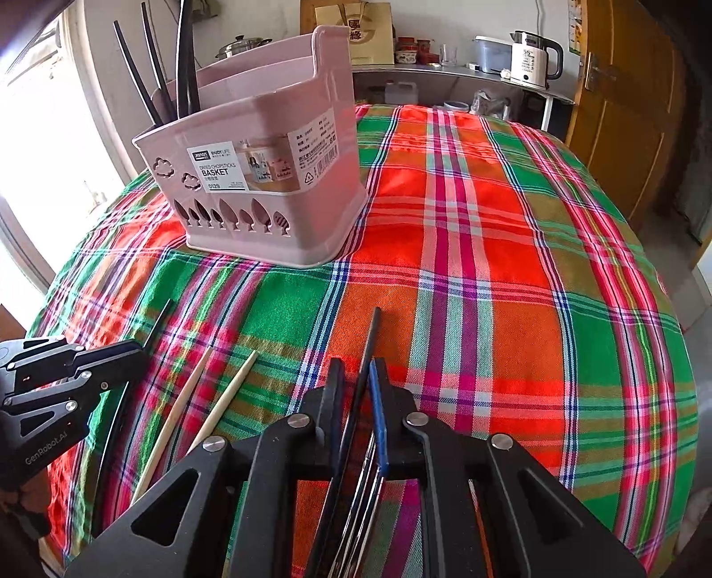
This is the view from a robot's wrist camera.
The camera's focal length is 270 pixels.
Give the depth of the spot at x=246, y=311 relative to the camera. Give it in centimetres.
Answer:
15.6 cm.
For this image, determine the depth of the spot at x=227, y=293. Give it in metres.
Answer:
0.165 m.
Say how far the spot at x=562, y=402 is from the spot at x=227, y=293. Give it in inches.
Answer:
8.1 in.
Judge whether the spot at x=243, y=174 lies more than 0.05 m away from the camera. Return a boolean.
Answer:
True
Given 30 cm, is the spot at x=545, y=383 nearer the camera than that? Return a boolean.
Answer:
True
